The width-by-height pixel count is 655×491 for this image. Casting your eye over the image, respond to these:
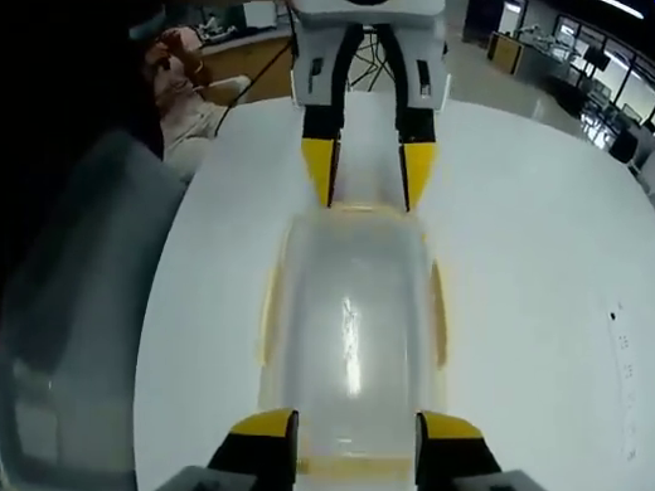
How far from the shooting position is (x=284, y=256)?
0.268 metres

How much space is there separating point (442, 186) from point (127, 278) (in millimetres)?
411

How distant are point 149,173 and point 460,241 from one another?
422mm

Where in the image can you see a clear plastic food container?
(350, 327)

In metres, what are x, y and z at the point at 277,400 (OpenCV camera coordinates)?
(-0.044, 0.126, 0.189)

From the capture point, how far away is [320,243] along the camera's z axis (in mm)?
272

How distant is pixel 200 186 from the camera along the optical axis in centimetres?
35.0

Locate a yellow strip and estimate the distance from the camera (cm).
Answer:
[352, 467], 15.2 cm

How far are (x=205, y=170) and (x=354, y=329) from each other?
0.325 meters

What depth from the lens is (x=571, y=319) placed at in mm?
198

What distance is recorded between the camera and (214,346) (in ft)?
0.718

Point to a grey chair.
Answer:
(76, 302)

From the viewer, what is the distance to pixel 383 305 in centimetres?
23.0

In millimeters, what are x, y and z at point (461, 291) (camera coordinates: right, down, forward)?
(130, 42, 231)

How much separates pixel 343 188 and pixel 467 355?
0.752 ft

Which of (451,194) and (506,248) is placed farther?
(451,194)

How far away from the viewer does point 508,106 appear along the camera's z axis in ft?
6.793

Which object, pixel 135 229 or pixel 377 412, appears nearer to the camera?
pixel 377 412

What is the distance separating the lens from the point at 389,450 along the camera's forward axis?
15.8cm

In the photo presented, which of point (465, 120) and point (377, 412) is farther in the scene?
point (465, 120)

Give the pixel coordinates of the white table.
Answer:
(553,291)
